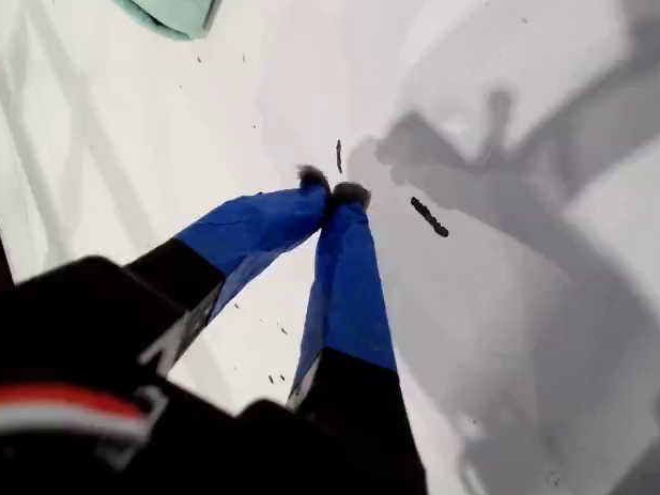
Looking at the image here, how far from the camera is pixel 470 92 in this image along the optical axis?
160 mm

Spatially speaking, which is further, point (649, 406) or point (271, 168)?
point (271, 168)

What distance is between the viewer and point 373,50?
0.595 feet

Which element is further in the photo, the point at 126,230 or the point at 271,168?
the point at 126,230

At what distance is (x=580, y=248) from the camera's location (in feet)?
0.489

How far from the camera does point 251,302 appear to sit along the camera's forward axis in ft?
0.863

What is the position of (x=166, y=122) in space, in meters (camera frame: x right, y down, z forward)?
(-0.092, -0.070, 0.295)

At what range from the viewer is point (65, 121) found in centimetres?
42.0

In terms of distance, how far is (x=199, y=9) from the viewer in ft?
0.783

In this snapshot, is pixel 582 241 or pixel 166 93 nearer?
pixel 582 241

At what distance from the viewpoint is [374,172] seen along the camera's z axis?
0.194 metres

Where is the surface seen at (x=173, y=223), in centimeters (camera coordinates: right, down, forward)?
(-9.3, -1.4, 31.3)

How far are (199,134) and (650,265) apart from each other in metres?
0.211

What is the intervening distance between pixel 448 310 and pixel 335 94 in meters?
0.091

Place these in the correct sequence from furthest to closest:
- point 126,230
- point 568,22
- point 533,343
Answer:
1. point 126,230
2. point 533,343
3. point 568,22

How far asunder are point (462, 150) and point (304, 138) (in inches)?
2.91

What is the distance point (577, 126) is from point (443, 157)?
0.138 feet

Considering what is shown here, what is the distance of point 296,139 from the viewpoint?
21.9 centimetres

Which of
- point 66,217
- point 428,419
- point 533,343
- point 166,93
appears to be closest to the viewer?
point 533,343

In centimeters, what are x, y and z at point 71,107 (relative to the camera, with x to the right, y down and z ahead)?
(-19.9, -10.8, 40.4)

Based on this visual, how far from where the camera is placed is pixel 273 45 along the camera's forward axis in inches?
8.56

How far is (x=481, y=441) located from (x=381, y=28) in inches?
5.83
